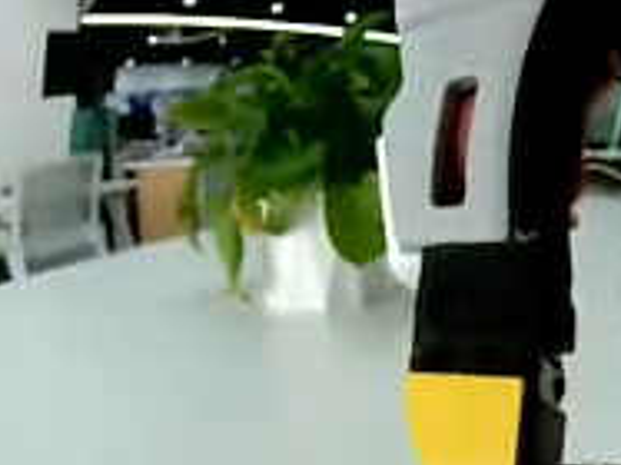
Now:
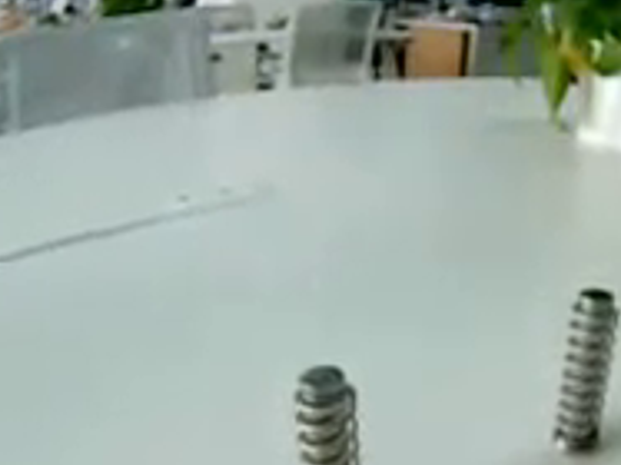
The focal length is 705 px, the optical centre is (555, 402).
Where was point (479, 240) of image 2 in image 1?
out of view
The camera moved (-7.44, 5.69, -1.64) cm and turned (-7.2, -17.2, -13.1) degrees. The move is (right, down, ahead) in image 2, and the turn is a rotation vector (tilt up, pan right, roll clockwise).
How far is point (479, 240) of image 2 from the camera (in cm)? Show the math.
Same point in image 1: out of view, so can't triangulate
Depth by eye ≈ 43.9 cm
